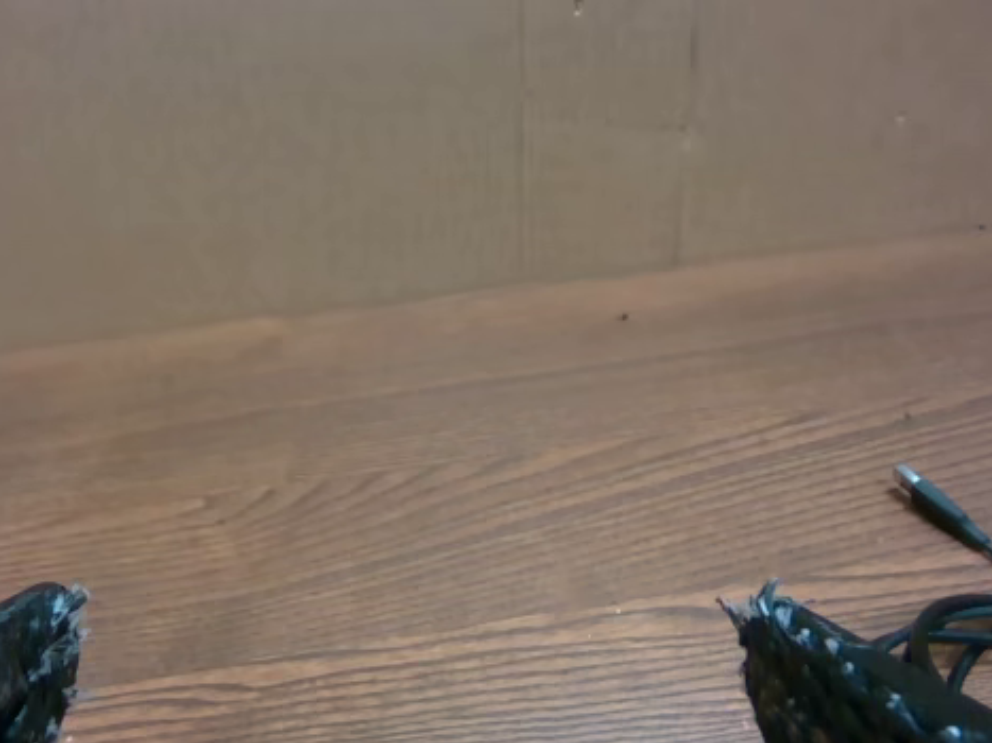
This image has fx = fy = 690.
**What's the remaining forward stroke to the silver-tipped plug @ (933,504) (cm)?**
20.2 centimeters

**Which side of the fingers is the silver-tipped plug @ (933,504) on, and how far over (cm)?**
Right by 24.8 centimeters

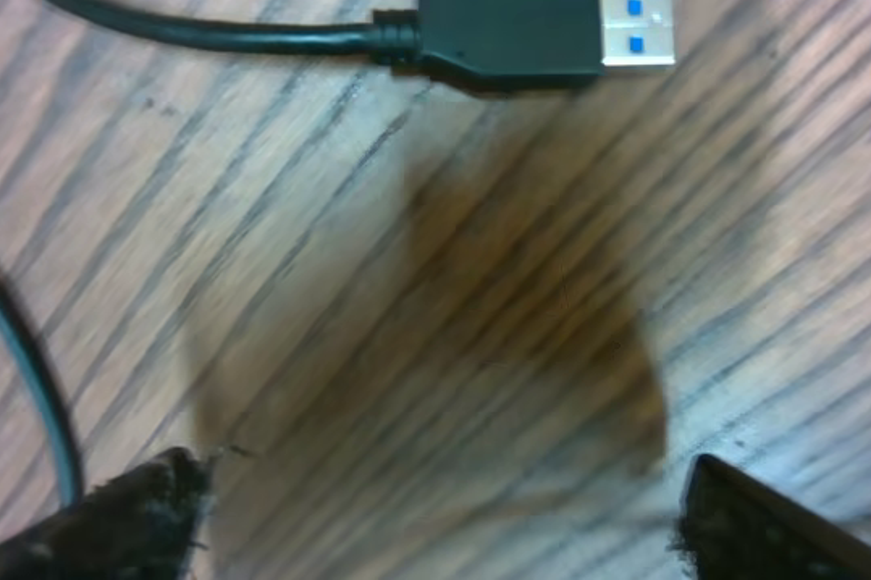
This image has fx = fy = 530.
**What's the remaining forward stroke to the USB plug @ (545,31) (cm)?**
2.5 centimeters

**Which side of the fingers is the USB plug @ (545,31) on, and how far over (cm)?**
Right by 1.6 centimeters

